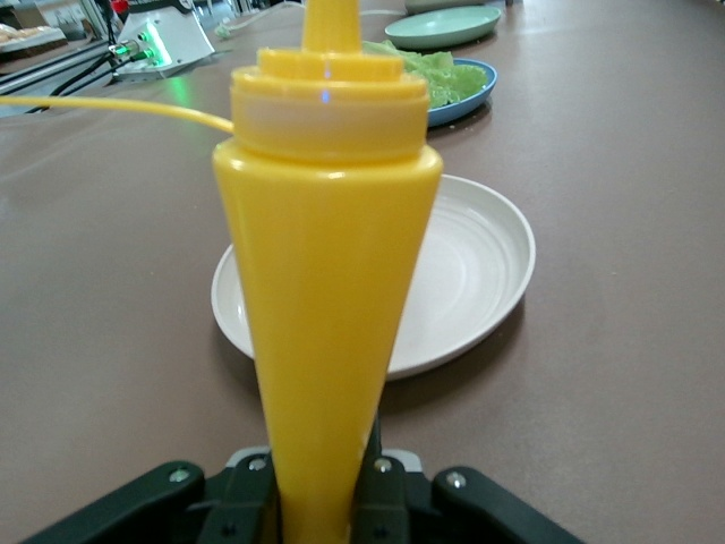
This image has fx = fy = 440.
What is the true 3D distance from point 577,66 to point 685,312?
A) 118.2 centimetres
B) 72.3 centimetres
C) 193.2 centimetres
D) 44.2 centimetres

D

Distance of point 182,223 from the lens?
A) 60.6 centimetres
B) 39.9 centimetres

B

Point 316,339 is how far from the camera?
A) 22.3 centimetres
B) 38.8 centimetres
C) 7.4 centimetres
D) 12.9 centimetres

C

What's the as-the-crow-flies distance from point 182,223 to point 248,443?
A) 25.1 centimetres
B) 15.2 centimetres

A

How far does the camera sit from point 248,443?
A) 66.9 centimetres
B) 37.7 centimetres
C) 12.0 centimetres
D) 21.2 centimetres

D

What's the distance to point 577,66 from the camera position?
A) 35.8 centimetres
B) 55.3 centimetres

B

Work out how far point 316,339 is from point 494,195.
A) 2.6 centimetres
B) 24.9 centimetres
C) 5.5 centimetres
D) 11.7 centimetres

B

